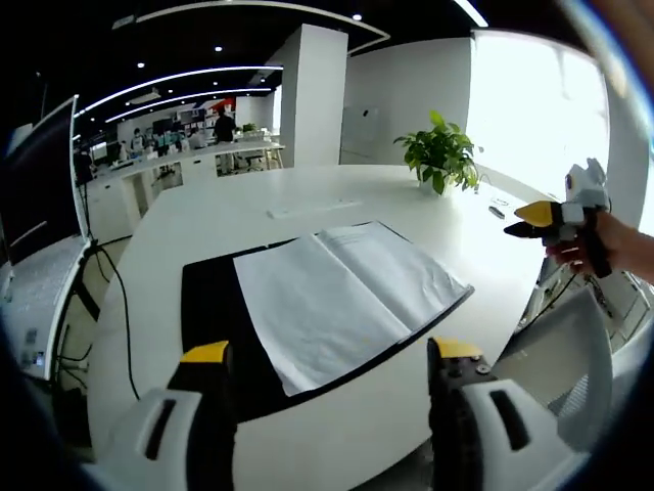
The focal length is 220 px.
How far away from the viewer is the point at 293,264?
1.275 ft

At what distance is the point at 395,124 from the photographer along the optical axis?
105.54 inches

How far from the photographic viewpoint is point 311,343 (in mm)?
253

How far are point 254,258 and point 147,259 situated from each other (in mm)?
280

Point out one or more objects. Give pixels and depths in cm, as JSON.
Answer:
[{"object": "potted plant", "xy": [442, 153], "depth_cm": 74.3}]

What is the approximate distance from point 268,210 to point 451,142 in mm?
788

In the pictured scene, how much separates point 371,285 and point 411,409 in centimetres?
20.5

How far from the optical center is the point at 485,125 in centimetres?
163.4

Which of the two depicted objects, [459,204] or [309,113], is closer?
[459,204]

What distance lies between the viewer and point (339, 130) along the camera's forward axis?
2.864m

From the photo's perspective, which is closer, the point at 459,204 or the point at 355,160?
the point at 459,204

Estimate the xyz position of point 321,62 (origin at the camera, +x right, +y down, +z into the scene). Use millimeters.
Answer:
(-113, -2472, 2144)

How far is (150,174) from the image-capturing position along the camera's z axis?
230.0 cm

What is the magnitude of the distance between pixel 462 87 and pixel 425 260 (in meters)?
2.673

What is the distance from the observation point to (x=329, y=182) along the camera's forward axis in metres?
0.899

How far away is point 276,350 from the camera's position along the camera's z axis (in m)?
0.240

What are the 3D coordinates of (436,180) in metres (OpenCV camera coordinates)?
(0.443, -0.266, 0.783)

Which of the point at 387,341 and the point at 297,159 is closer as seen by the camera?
the point at 387,341
